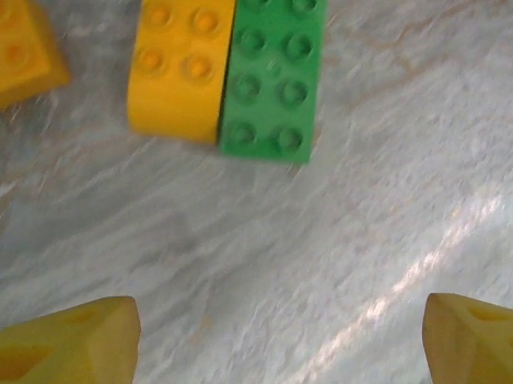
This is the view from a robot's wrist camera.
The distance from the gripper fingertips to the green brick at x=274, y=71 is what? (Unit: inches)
Around 3.4 in, I'd say.
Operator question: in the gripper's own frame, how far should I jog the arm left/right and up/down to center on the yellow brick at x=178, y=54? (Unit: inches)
Move the gripper 1.4 in to the left and 1.6 in up.
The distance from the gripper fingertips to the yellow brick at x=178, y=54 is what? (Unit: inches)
Around 3.7 in, I'd say.
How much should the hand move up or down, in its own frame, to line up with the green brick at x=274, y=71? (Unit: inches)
The gripper's vertical error to the green brick at x=274, y=71, expressed in its own frame, is 1.4 in up.
